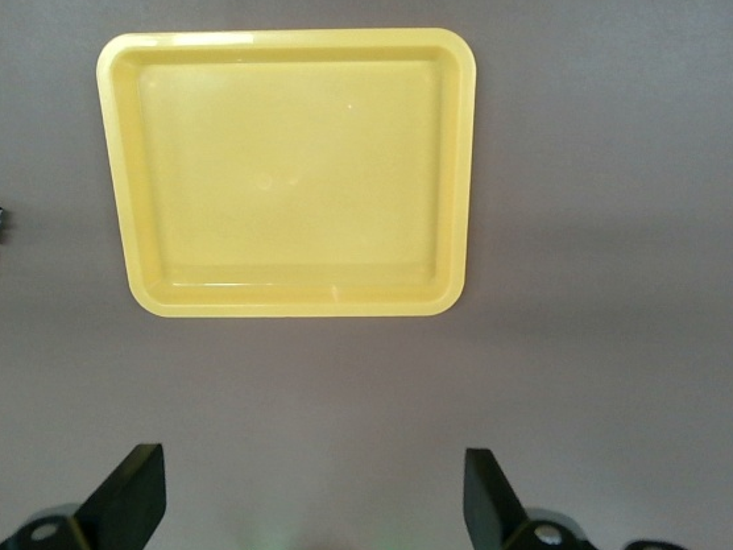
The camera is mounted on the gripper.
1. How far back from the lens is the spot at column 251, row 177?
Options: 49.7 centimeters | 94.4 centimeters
49.7 centimeters
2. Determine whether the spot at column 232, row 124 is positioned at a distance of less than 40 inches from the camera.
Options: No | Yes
Yes
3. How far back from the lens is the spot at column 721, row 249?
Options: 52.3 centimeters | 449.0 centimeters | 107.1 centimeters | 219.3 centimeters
52.3 centimeters
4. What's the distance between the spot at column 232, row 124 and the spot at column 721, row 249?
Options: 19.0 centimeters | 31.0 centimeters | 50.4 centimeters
50.4 centimeters
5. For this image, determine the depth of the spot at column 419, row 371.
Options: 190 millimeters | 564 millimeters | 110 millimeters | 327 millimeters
564 millimeters
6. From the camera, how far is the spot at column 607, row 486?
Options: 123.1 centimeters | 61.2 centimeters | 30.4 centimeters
61.2 centimeters
